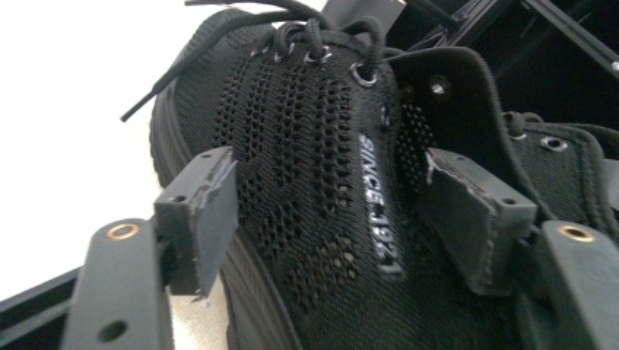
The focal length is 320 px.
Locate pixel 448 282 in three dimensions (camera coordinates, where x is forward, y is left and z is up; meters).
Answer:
(0.104, -0.046, -0.035)

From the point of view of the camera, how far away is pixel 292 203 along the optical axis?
145 mm

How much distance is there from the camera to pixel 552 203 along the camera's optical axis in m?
0.131

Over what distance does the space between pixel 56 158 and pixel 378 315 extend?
34.2 cm

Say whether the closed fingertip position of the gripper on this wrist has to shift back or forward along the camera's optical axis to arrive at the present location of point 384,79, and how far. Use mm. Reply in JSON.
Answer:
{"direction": "forward", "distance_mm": 48}

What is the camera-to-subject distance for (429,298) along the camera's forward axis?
0.104 meters

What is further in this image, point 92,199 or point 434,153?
point 92,199

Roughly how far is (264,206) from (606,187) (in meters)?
0.143

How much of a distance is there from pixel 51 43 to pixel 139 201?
0.240m

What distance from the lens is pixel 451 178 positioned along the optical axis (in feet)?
0.311

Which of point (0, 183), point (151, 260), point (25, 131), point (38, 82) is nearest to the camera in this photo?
point (151, 260)

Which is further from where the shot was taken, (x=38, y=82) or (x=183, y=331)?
(x=38, y=82)

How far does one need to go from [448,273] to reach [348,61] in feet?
0.359

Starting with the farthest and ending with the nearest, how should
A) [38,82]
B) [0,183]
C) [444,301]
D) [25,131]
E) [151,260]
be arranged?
[38,82]
[25,131]
[0,183]
[444,301]
[151,260]

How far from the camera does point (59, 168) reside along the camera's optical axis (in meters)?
0.306

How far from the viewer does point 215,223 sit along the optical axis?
92 mm

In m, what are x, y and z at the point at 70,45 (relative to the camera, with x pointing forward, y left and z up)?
(0.395, 0.300, 0.163)

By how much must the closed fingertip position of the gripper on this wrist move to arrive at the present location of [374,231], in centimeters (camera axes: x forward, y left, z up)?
(2.0, -1.7, -2.1)

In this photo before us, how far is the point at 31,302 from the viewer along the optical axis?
66 millimetres

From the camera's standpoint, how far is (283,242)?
5.61 inches

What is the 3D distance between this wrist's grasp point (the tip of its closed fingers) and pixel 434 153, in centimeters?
3.7

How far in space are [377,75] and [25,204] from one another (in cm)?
31.5

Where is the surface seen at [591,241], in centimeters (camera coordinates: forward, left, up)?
(6.8, -6.1, -1.4)

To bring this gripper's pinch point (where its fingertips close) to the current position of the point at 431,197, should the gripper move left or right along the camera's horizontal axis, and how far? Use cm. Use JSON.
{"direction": "right", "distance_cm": 3.3}

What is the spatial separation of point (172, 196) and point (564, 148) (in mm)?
169

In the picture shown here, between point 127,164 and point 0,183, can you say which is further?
point 127,164

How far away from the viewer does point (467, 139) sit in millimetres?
132
